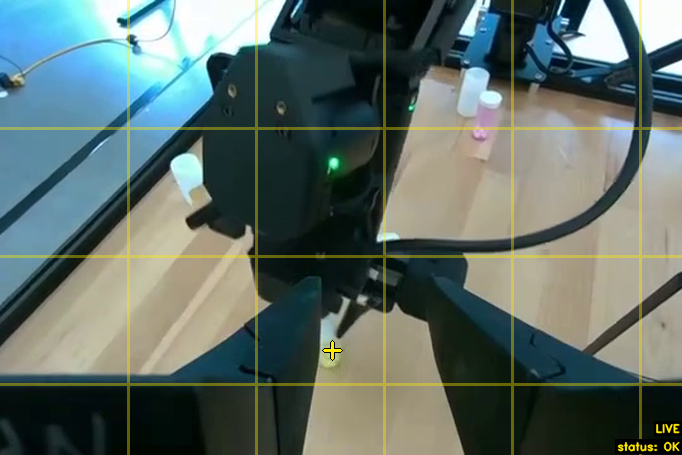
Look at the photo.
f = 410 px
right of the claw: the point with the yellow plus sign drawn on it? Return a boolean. false
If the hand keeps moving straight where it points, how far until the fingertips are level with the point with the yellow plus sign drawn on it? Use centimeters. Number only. 22.5
